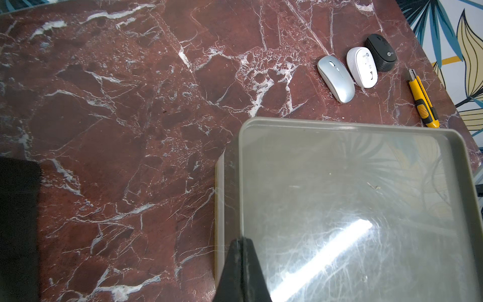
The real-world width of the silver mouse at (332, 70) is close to 2 in.
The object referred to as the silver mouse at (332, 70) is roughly 4 in long.
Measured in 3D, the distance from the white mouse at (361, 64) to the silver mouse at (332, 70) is 3 in.
